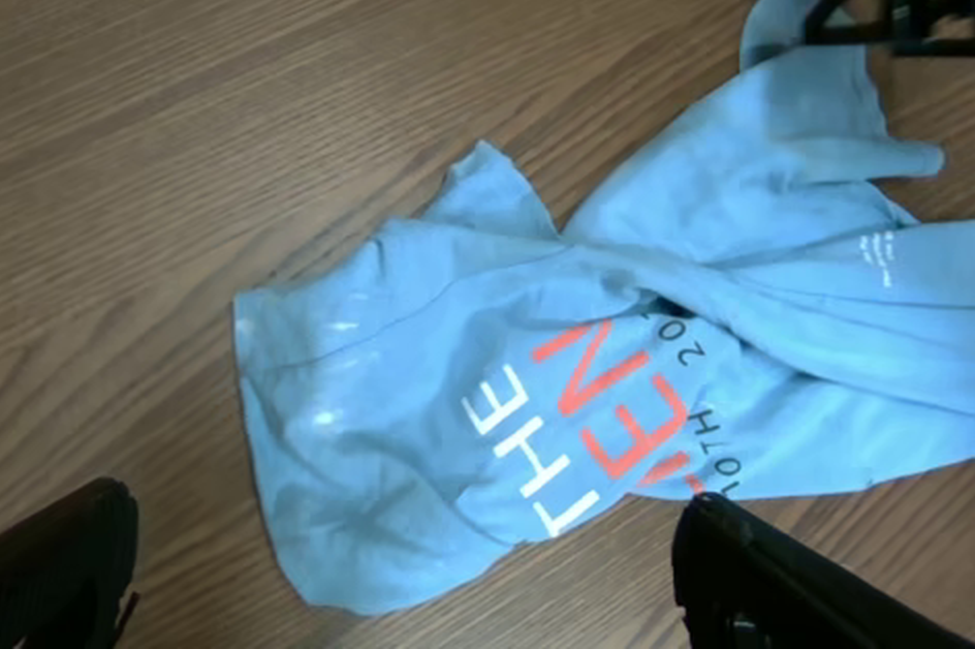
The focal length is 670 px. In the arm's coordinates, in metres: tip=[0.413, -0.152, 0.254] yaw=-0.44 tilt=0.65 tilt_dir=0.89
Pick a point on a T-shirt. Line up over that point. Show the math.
T-shirt: at (755, 340)
Spot straight below the gripper: (318, 431)
Gap right in the image ≈ 0.245 m
Gap up in the image ≈ 0.051 m
Image right, in the arm's axes = (cos(yaw), sin(yaw)) = (cos(-0.44), sin(-0.44)) = (0.905, -0.426)
Image up, in the arm's axes = (-sin(yaw), cos(yaw)) = (0.426, 0.905)
Move = gap right × image right + gap up × image up = 0.245 × (0.905, -0.426) + 0.051 × (0.426, 0.905) = (0.243, -0.058) m
Goal = tip + move = (0.413, -0.152) + (0.243, -0.058) = (0.656, -0.210) m
Distance to move = √(0.243² + (-0.058)²) = 0.250 m
Lined up before moving (within 0.02 m)? 0.250 ≥ 0.02, so no
